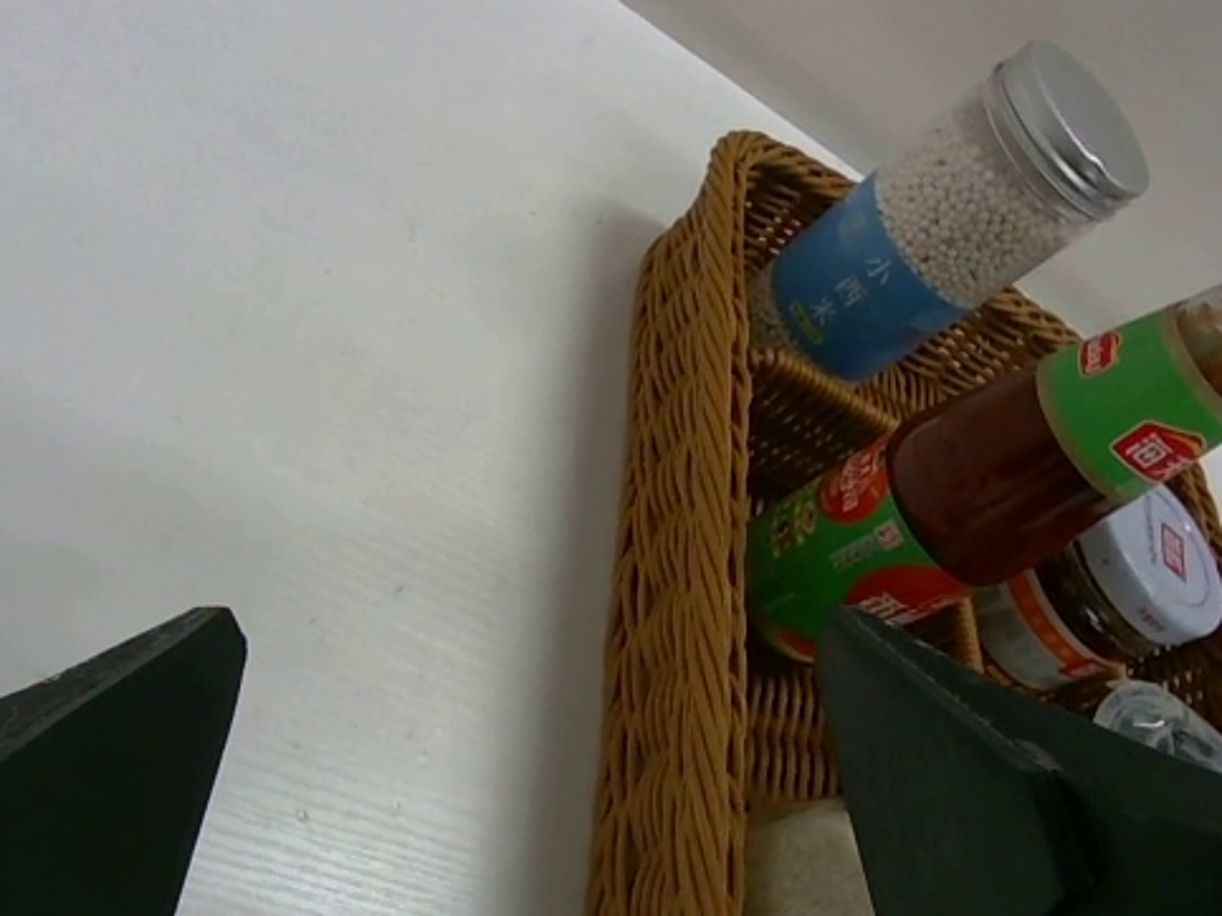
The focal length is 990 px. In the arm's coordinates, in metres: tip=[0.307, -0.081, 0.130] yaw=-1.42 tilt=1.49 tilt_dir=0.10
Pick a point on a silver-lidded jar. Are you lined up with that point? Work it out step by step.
Silver-lidded jar: pixel (1033, 158)
Spot straight below the gripper: (267, 826)
Gap right in the picture: about 0.146 m
Gap up in the picture: about 0.178 m
Picture right, in the arm's axes = (cos(yaw), sin(yaw)) = (cos(-1.42), sin(-1.42)) = (0.150, -0.989)
Picture up, in the arm's axes = (-sin(yaw), cos(yaw)) = (0.989, 0.150)
Move = gap right * picture right + gap up * picture up = 0.146 * (0.150, -0.989) + 0.178 * (0.989, 0.150) = (0.198, -0.118) m
Target = tip + move = (0.307, -0.081) + (0.198, -0.118) = (0.505, -0.199) m
Length of the move = sqrt(0.198^2 + (-0.118)^2) = 0.230 m
Lined up (within 0.02 m)? 0.230 >= 0.02, so no
